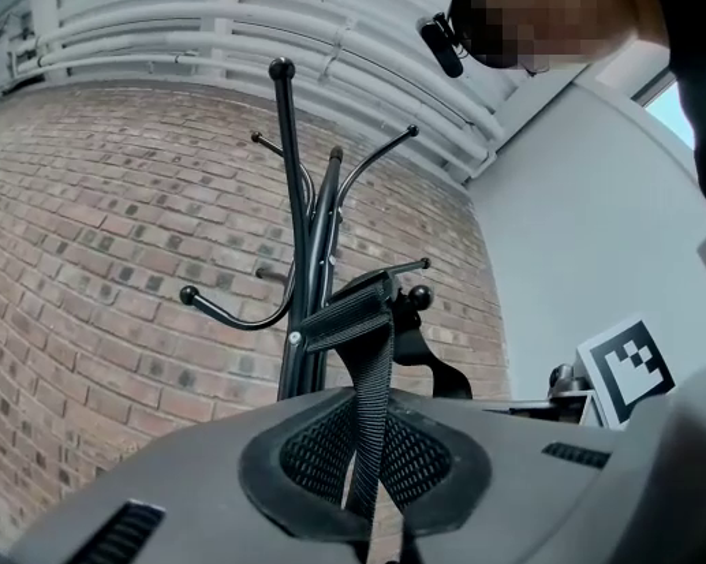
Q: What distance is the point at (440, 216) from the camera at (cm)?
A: 98.6 centimeters
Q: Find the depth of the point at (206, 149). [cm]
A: 57.2 centimeters
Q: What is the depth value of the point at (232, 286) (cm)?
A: 45.3 centimeters
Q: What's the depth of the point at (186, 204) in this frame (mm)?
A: 475 millimeters
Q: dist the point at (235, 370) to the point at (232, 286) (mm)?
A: 195 millimeters
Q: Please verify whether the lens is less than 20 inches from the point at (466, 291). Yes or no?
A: no
